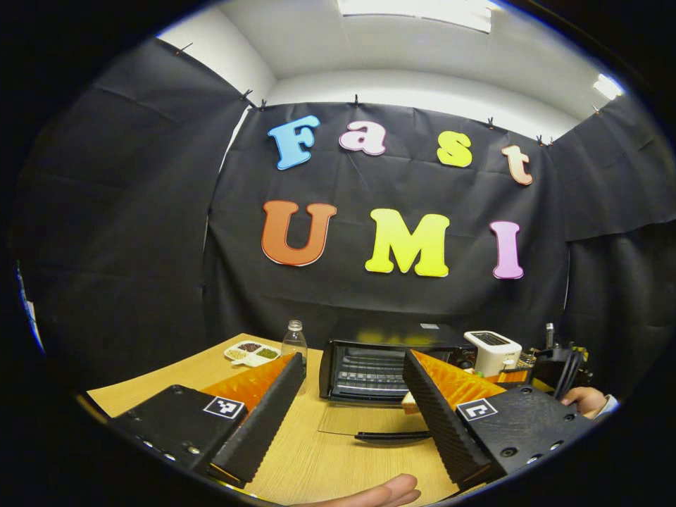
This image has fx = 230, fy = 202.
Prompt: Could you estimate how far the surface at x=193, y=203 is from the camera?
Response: It's roughly 77.6 centimeters from the lens.

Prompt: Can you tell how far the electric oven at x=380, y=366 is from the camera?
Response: Somewhere near 53.2 centimeters.

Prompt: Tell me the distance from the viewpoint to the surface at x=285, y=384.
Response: Roughly 10.1 centimeters.

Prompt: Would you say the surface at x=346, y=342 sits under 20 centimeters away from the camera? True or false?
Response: False.

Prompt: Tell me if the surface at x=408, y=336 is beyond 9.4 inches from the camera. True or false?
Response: True.

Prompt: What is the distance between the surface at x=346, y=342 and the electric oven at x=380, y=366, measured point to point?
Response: It's about 22.6 centimeters.

